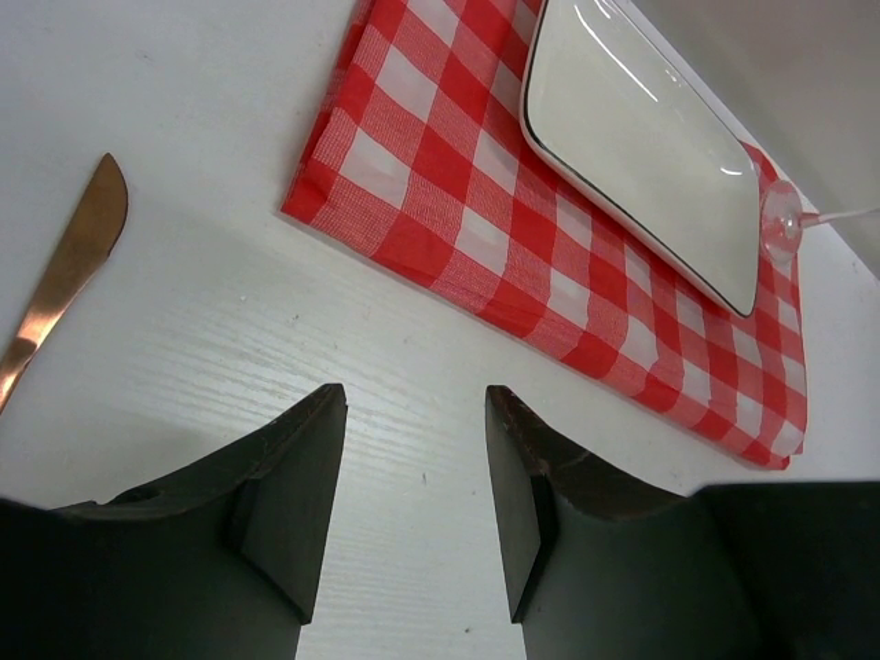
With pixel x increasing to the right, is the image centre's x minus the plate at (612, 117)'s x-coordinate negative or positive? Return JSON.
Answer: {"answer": "negative"}
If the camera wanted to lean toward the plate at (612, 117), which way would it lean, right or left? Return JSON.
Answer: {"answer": "right"}
